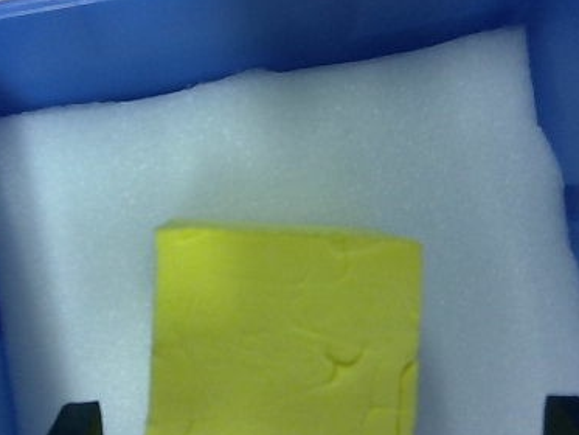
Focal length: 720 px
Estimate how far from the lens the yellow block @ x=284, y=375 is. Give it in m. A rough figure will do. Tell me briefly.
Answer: In camera coordinates, the yellow block @ x=284, y=375 has a depth of 0.16m.
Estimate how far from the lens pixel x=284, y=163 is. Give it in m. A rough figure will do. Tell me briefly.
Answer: In camera coordinates, pixel x=284, y=163 has a depth of 0.22m.
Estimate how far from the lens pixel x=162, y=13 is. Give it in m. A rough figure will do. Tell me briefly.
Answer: In camera coordinates, pixel x=162, y=13 has a depth of 0.18m.
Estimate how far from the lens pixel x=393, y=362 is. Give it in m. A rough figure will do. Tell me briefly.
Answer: In camera coordinates, pixel x=393, y=362 has a depth of 0.16m.
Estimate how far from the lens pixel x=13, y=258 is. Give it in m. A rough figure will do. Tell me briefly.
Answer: In camera coordinates, pixel x=13, y=258 has a depth of 0.21m.
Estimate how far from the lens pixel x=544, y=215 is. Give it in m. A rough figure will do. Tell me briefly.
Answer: In camera coordinates, pixel x=544, y=215 has a depth of 0.22m.
